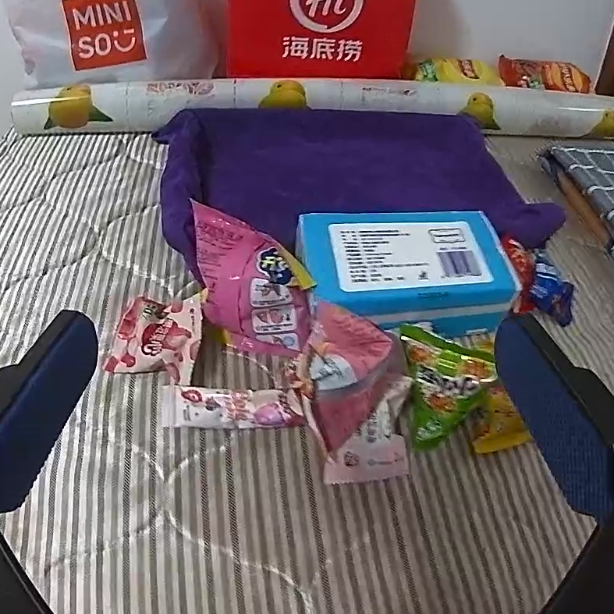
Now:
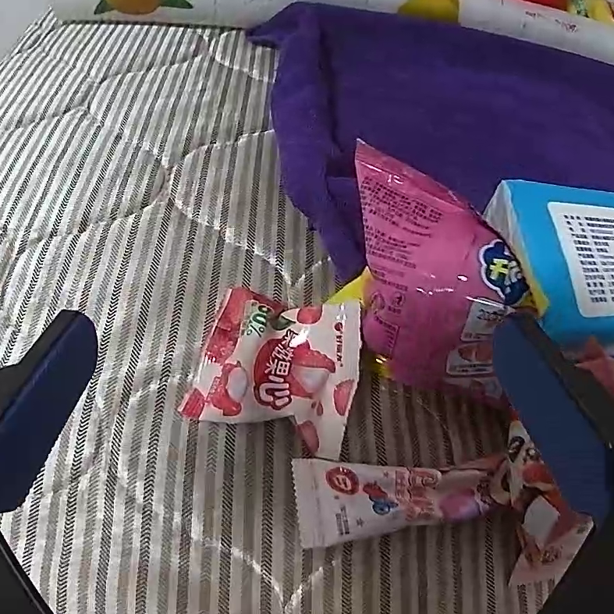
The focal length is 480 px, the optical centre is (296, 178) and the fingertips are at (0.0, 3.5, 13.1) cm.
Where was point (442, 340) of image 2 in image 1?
[243, 309]
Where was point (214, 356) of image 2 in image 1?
[123, 335]
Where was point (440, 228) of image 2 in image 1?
[239, 244]
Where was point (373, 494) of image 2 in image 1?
[210, 403]
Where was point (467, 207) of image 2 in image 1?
[258, 231]
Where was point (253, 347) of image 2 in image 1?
[142, 326]
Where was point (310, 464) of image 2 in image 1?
[172, 388]
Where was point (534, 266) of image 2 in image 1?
[310, 263]
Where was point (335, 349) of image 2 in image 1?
[191, 324]
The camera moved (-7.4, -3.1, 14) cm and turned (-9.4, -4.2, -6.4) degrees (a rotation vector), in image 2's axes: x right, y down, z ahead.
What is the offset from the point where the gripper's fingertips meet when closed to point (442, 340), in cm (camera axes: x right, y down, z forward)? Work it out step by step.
Same point in image 1: (243, 309)
Lens distortion: too large to triangulate
Estimated depth ≈ 16.7 cm
Right of the camera ≈ 5.5 cm
Down from the camera ≈ 6.1 cm
Offset = (right, down, depth) − fingertips = (5.5, 6.1, 16.7) − (0.0, 3.5, 13.1) = (5.5, 2.6, 3.6) cm
Is that point where the fingertips would close? no
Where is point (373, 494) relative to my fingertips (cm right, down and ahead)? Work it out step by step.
Same point in image 1: (210, 403)
Lens distortion: too large to triangulate
Estimated depth ≈ 14.8 cm
Right of the camera ≈ 2.9 cm
Down from the camera ≈ 11.7 cm
Offset = (right, down, depth) − fingertips = (2.9, 11.7, 14.8) − (0.0, 3.5, 13.1) = (2.9, 8.2, 1.7) cm
Is that point where the fingertips would close? no
